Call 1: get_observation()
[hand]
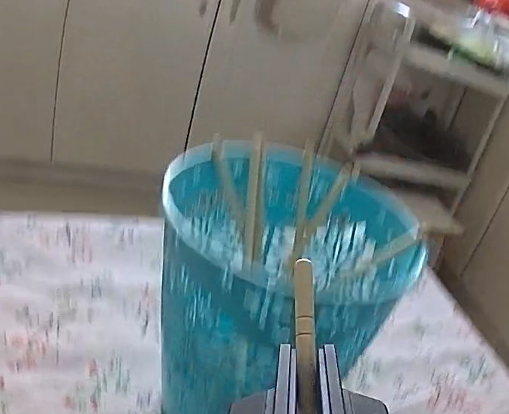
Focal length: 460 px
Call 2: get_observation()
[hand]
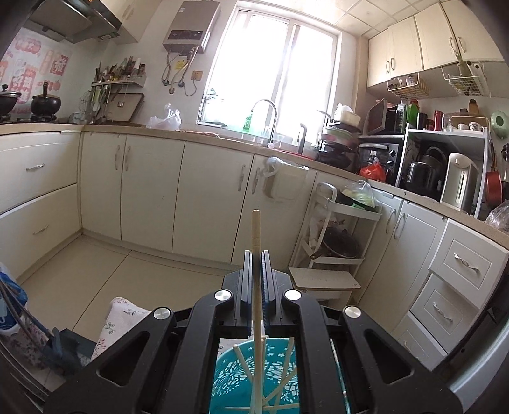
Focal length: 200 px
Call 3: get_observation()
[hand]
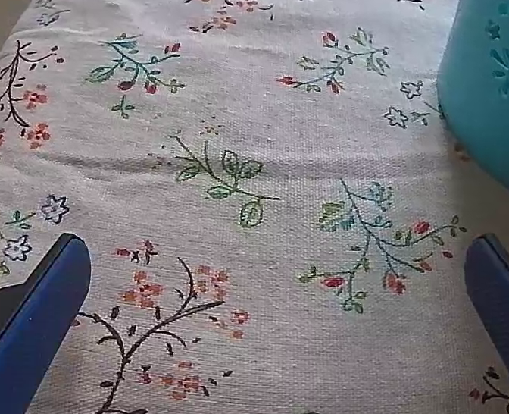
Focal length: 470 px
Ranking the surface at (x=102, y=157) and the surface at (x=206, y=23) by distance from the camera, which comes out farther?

surface at (x=206, y=23)

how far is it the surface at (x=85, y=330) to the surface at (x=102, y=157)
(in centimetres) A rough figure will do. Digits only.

6

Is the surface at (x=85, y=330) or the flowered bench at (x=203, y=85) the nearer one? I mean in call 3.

surface at (x=85, y=330)

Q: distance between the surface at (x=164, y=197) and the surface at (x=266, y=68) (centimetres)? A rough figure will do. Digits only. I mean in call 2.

134

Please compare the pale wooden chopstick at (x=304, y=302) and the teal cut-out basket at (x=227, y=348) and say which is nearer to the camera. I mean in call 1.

pale wooden chopstick

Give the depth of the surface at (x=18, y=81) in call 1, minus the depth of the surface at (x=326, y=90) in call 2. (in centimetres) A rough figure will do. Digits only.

-42

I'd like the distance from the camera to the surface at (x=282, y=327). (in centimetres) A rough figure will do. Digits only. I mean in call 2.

7

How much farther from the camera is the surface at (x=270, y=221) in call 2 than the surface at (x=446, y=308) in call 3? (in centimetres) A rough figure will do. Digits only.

97

